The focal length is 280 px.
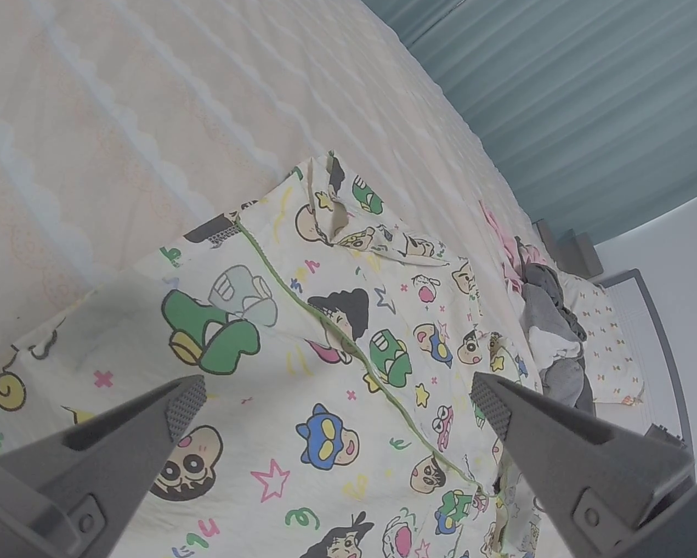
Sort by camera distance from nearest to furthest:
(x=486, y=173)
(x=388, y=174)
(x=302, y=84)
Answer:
(x=302, y=84) → (x=388, y=174) → (x=486, y=173)

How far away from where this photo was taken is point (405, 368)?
0.775 feet

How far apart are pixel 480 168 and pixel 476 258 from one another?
0.48 m

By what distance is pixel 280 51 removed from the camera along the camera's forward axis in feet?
0.92

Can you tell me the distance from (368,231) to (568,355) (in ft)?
1.96

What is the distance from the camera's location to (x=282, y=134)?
0.24 m

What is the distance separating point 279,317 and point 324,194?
121 mm

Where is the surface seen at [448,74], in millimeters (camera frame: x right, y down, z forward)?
(468, -904, 1043)

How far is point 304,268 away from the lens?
0.21m

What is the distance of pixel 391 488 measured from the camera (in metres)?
0.20

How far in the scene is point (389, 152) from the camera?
14.60 inches

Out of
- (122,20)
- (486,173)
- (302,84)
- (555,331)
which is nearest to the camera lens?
(122,20)

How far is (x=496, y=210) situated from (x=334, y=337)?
2.331 feet

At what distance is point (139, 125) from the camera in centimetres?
14.6

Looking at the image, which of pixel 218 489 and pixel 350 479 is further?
pixel 350 479

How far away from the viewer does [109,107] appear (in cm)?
13.0

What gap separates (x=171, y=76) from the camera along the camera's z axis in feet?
0.56

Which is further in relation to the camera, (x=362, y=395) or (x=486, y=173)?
(x=486, y=173)

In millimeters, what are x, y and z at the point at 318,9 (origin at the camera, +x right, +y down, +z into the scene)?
(-58, -553, 426)

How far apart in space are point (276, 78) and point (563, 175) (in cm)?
164.9

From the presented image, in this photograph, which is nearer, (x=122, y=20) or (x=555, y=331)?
(x=122, y=20)

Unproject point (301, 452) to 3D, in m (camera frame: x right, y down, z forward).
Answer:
(-0.027, 0.104, 0.158)

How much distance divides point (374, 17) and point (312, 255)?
1001mm
